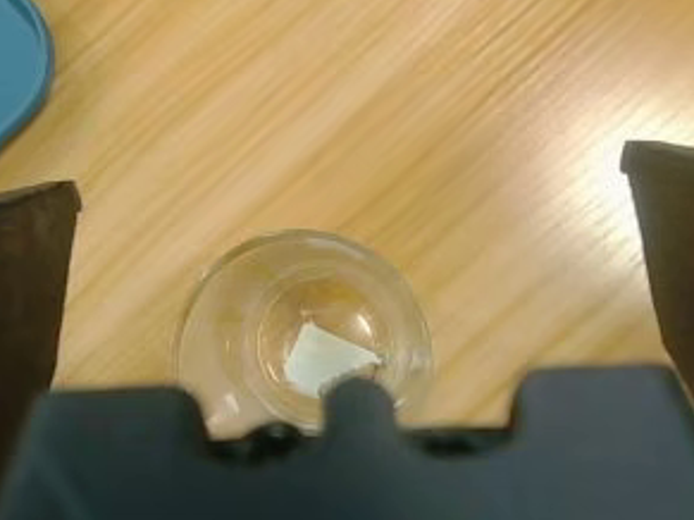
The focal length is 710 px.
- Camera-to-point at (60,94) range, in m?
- Roughly 0.281 meters
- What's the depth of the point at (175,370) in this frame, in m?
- Roughly 0.271 meters
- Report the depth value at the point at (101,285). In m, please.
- Roughly 0.275 meters
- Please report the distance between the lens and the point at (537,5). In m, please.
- Roughly 0.272 meters
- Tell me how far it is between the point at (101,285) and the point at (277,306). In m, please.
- Roughly 0.069 meters
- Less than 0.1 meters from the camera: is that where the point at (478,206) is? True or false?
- False
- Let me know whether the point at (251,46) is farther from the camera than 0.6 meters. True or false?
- False
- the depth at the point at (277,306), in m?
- Roughly 0.272 meters
